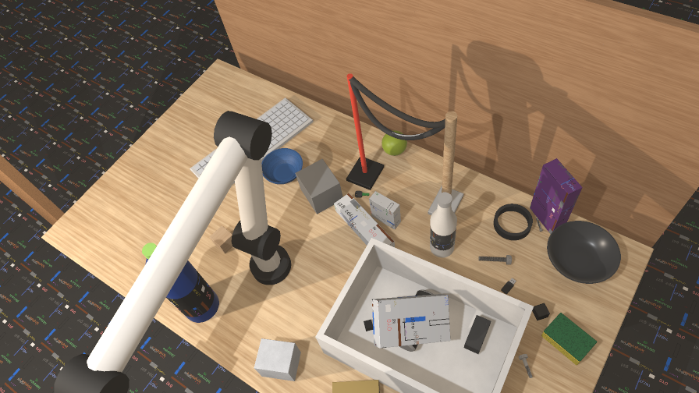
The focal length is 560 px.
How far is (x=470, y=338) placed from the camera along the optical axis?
1.224 m

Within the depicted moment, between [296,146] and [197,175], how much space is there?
29.1 centimetres

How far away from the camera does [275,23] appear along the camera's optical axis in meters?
1.631

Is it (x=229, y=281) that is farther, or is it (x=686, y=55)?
(x=229, y=281)

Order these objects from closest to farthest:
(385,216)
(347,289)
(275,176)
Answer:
(347,289), (385,216), (275,176)

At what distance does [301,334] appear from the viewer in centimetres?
130.4

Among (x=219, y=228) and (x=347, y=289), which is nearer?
(x=347, y=289)

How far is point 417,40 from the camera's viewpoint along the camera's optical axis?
134.8cm

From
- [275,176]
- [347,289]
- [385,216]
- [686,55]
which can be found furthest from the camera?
[275,176]

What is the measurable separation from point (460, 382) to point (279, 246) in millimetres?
535

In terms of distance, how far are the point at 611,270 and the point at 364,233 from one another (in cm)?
57.5

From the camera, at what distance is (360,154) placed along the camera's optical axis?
143.3cm

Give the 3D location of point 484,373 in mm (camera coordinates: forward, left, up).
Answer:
(1209, -293, -384)

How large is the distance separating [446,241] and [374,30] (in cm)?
56.0

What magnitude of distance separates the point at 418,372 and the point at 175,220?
24.53 inches

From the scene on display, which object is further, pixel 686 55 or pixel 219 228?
pixel 219 228

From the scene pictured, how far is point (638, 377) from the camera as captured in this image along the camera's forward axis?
2.023m

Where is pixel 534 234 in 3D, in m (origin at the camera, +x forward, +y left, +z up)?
(1.372, -0.457, -0.093)

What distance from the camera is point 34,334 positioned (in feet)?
7.828

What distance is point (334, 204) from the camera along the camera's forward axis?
144.1 cm

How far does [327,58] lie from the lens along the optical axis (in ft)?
5.325

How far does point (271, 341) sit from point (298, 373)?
10.4 centimetres

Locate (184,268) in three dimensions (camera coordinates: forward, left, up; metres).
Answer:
(1.171, 0.347, -0.152)
